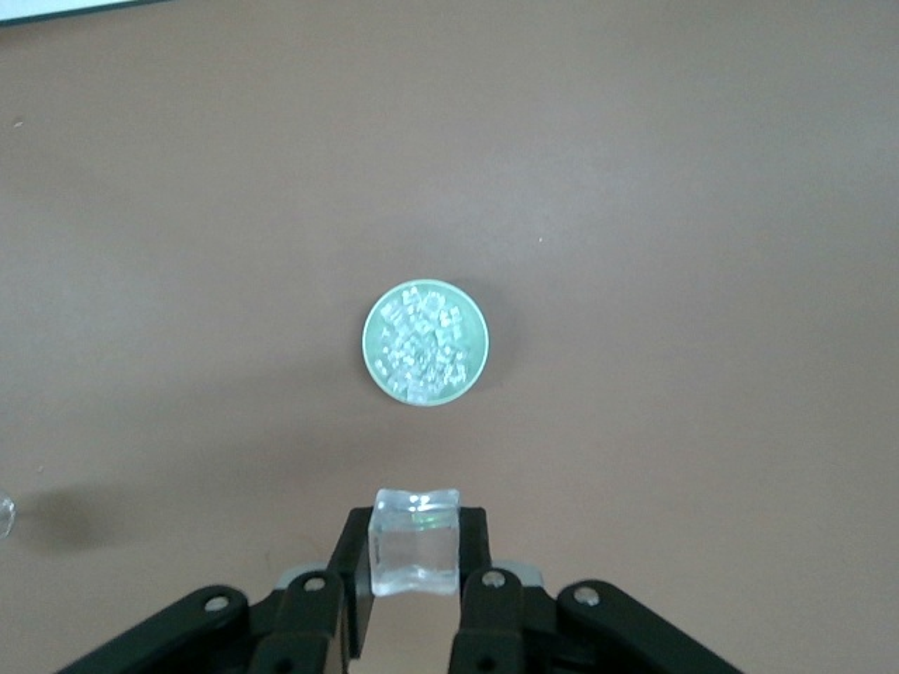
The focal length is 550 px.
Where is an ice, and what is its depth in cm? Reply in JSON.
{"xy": [413, 527], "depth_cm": 14.2}
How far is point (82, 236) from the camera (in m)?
0.608
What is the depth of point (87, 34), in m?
0.583
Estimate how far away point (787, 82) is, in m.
0.602
